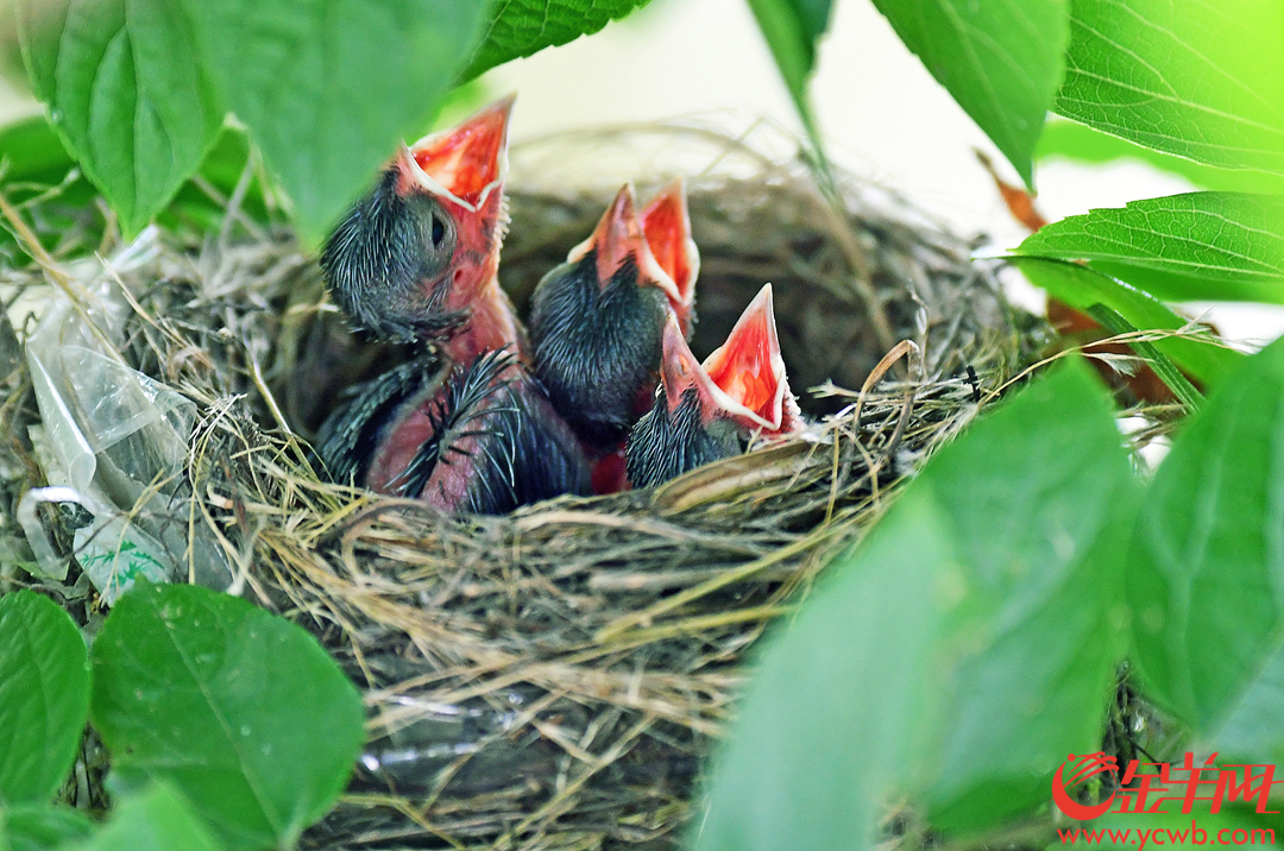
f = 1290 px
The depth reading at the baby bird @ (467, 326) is 23.3 cm.
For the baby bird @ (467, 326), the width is 3.7 cm.
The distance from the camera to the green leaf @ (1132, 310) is 18.5 cm.
